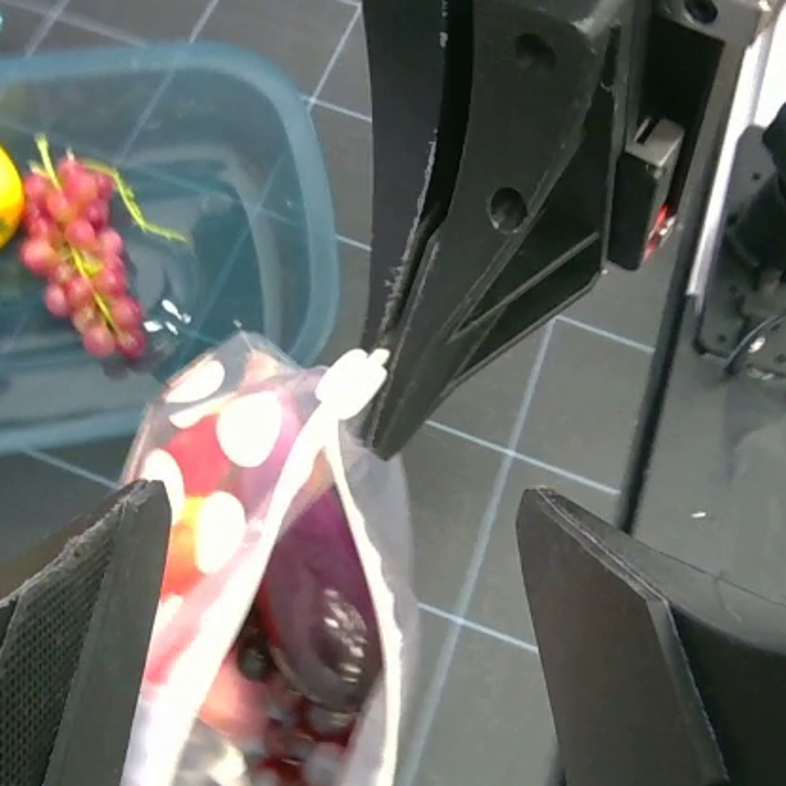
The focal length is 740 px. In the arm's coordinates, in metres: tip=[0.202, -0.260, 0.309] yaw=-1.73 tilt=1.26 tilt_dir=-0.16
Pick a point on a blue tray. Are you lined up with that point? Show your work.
Blue tray: at (203, 127)
Spot straight below the gripper: (338, 636)
Error right in the picture ≈ -0.097 m
Error up in the picture ≈ 0.337 m
Picture right, in the arm's axes = (cos(yaw), sin(yaw)) = (cos(-1.73), sin(-1.73)) = (-0.159, -0.987)
Picture up, in the arm's axes = (-sin(yaw), cos(yaw)) = (0.987, -0.159)
Move = error right × picture right + error up × picture up = -0.097 × (-0.159, -0.987) + 0.337 × (0.987, -0.159) = (0.348, 0.042) m
Goal = tip + move = (0.202, -0.260) + (0.348, 0.042) = (0.550, -0.218) m
Distance to move = √(0.348² + 0.042²) = 0.351 m
Lined up (within 0.02 m)? 0.351 ≥ 0.02, so no
